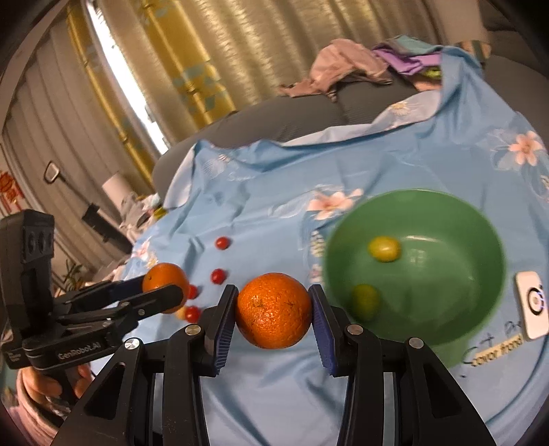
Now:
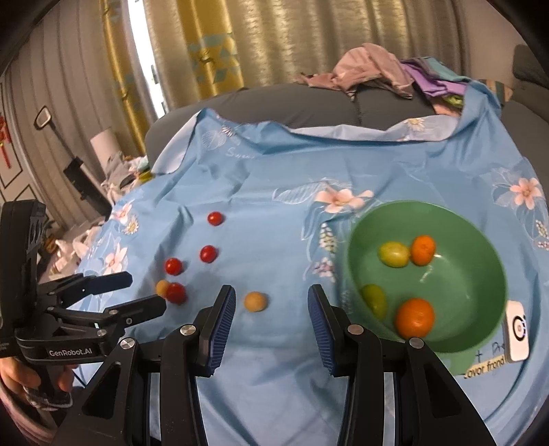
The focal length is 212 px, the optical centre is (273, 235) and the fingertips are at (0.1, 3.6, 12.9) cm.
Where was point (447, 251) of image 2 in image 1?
[442, 234]
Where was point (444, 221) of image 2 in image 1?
[431, 204]
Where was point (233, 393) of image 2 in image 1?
[244, 396]
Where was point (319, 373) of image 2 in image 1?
[316, 371]
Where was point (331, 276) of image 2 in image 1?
[323, 280]
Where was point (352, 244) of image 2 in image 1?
[334, 248]
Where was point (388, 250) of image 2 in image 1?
[378, 245]
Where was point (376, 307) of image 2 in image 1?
[370, 307]
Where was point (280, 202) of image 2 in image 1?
[277, 217]
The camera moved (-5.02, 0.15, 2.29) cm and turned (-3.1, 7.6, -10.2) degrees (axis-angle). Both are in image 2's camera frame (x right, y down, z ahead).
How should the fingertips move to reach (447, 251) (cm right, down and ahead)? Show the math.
Match in image 1: (442, 234)
Lens distortion: too large to triangulate
Estimated depth: about 22.0 cm
Right of the camera: about 24.2 cm
Down from the camera: about 2.2 cm
Offset = (right, down, depth) - fingertips = (24.2, 2.2, 22.0) - (0.1, 3.6, 12.9) = (24.1, -1.4, 9.1) cm
Between the fingers? no
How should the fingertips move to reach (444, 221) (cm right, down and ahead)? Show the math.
Match in image 1: (431, 204)
Lens distortion: too large to triangulate
Estimated depth: about 21.6 cm
Right of the camera: about 23.1 cm
Down from the camera: about -1.9 cm
Offset = (right, down, depth) - fingertips = (23.1, -1.9, 21.6) - (0.1, 3.6, 12.9) = (23.0, -5.5, 8.7) cm
Between the fingers? no
